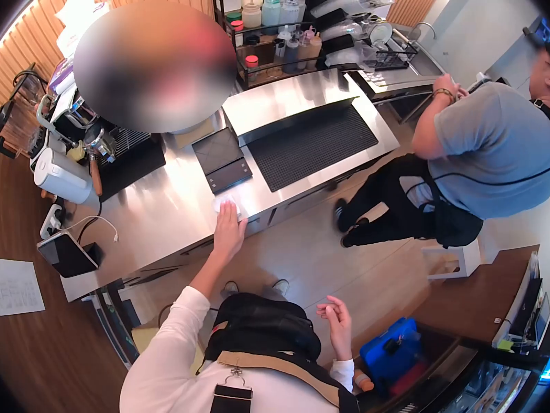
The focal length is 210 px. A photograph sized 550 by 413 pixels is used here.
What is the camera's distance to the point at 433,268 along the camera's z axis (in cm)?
134.1

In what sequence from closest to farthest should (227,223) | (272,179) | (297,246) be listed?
(227,223)
(272,179)
(297,246)

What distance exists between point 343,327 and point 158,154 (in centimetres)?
72.9

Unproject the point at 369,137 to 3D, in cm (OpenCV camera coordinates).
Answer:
(34.7, -25.4, 69.1)

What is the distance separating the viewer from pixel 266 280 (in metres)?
1.27

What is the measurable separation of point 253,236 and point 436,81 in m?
1.23

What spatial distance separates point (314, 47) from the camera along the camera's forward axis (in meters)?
0.61

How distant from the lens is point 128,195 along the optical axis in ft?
2.86

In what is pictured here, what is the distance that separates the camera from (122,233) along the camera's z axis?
88.8 cm

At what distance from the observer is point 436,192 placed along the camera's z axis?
499mm

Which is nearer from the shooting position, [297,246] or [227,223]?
[227,223]

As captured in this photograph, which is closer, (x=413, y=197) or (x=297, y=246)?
(x=413, y=197)

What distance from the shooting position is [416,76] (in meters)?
0.84

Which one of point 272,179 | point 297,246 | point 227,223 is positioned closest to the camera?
point 227,223

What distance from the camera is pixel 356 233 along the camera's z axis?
1311mm

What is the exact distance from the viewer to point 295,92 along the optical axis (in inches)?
41.78

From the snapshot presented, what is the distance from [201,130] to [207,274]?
443 mm

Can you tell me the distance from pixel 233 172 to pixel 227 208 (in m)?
0.11

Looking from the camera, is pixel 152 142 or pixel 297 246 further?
pixel 297 246

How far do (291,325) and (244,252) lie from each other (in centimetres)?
86.3

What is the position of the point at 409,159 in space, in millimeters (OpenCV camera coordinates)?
(519, -180, 687)

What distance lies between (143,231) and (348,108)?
1.10 metres

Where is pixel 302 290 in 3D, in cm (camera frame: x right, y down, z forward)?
(17.3, 53.8, 127.6)
